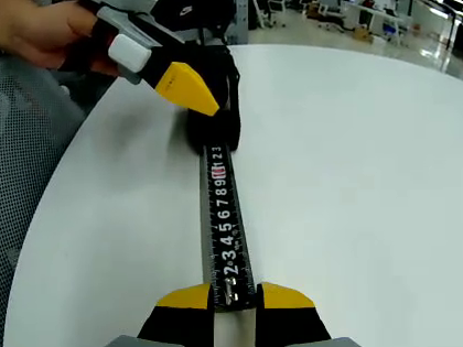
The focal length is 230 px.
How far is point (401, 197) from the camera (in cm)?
17.2
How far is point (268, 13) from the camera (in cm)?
392.8
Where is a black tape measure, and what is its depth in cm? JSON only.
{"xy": [229, 264], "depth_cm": 12.2}
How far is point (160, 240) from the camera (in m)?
0.156
